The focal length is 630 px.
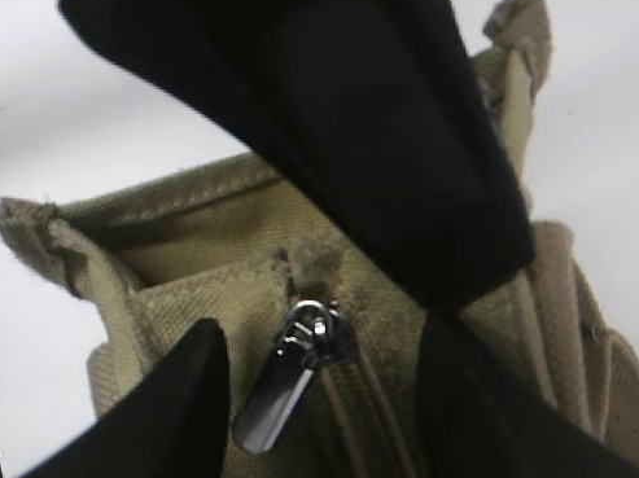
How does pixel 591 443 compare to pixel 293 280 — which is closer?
pixel 591 443

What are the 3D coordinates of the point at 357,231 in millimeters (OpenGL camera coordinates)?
(5, 1, -91)

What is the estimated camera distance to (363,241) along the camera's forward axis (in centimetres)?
9.3

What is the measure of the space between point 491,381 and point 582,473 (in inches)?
0.89

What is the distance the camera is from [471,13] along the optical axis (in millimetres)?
350

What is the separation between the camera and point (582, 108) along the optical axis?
1.043 ft

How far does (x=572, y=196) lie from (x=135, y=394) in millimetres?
262

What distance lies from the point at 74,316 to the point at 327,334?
0.248 metres

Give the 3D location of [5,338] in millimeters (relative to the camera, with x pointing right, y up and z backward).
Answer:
(-158, -50, -327)

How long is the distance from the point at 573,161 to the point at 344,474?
23.9 centimetres

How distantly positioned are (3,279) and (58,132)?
0.088 m

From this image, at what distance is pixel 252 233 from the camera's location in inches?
5.02

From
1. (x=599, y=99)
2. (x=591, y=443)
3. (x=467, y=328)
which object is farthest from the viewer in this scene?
(x=599, y=99)

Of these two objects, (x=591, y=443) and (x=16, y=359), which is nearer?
(x=591, y=443)

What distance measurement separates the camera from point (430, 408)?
4.38 inches

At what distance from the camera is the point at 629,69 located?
32.2cm

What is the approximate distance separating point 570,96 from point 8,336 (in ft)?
1.014

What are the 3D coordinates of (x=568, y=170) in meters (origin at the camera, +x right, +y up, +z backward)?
(0.121, 0.033, -0.307)

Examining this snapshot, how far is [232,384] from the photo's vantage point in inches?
4.64

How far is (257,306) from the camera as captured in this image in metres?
0.117

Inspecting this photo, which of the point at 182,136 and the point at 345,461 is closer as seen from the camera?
the point at 345,461

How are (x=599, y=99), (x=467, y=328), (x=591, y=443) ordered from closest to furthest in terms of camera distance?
1. (x=591, y=443)
2. (x=467, y=328)
3. (x=599, y=99)

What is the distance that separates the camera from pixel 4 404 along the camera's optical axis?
0.316 m
